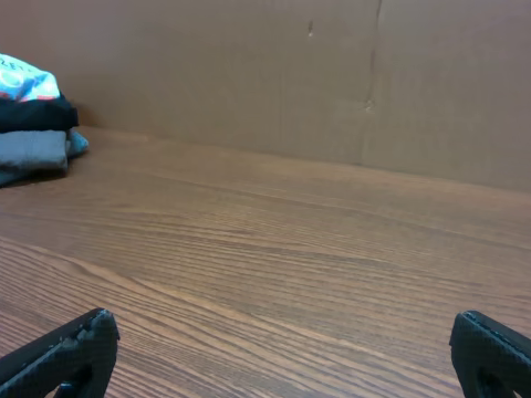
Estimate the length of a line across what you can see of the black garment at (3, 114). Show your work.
Real size: about 4.7 cm
Edge pixels: (2, 102), (5, 131)
Size in pixels = sqrt((5 - 2)^2 + (131 - 102)^2) = 29 px
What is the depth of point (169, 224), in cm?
46.3
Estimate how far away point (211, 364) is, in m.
0.287
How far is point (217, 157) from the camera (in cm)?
66.4
